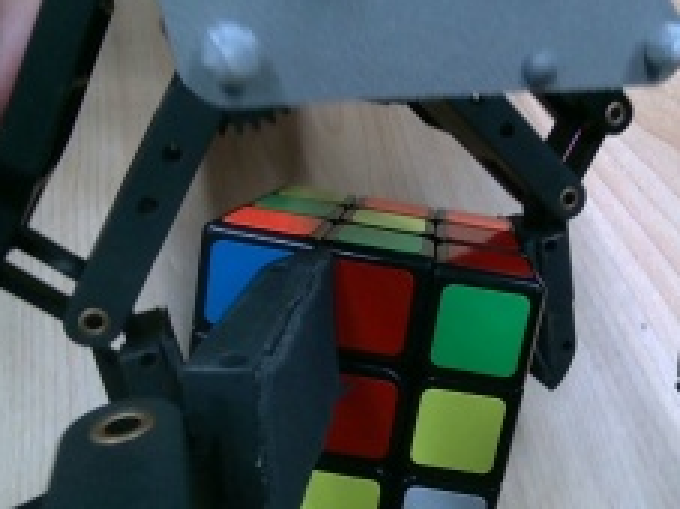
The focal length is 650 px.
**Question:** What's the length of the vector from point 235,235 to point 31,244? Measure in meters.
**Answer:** The distance is about 0.044 m.

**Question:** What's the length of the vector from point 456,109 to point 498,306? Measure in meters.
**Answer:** The distance is about 0.053 m.

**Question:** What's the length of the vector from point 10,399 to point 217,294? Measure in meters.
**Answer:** The distance is about 0.100 m.

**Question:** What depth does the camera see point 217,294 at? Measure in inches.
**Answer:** I'd estimate 4.0 in.

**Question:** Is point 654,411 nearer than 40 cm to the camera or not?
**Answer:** Yes

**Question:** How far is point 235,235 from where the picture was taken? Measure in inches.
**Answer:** About 4.0 in from the camera.

